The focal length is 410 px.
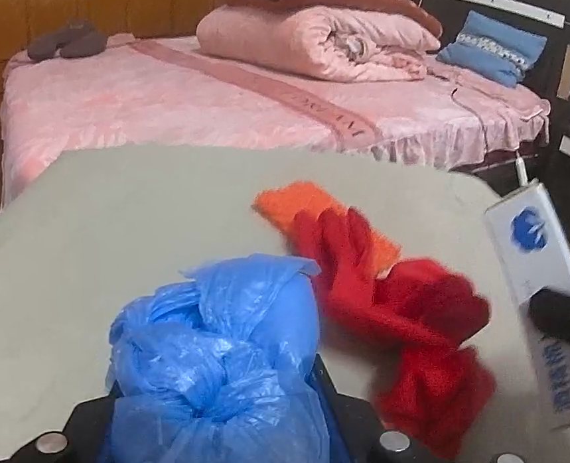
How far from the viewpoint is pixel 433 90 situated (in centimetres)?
128.4

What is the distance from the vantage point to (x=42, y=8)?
2223 mm

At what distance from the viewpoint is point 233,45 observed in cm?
126.5

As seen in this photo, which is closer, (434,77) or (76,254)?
(76,254)

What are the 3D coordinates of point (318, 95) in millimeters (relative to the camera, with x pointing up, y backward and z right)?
(344, -994, 91)

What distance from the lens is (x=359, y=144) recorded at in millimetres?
848

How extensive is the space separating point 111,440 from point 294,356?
0.051 metres

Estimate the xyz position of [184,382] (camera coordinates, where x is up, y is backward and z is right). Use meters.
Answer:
(-0.035, -0.087, -0.023)

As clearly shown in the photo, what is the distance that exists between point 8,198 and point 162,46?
1271mm

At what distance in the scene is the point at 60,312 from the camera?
24.0 cm

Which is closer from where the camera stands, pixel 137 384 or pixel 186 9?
pixel 137 384

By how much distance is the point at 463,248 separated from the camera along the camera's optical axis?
361 millimetres

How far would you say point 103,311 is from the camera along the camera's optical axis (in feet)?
0.808

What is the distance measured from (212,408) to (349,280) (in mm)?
172

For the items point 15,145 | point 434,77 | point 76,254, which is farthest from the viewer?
point 434,77

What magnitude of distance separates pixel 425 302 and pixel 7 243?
33.1cm

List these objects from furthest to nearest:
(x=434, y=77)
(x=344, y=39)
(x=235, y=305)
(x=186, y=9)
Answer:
(x=186, y=9), (x=434, y=77), (x=344, y=39), (x=235, y=305)

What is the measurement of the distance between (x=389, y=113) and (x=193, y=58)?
29.45 inches

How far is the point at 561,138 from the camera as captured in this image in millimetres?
1299

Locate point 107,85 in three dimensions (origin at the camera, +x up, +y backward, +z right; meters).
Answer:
(0.398, -0.959, -0.458)

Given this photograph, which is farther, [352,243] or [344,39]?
[344,39]

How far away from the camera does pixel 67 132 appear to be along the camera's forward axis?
2.143 feet

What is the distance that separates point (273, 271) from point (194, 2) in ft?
11.326
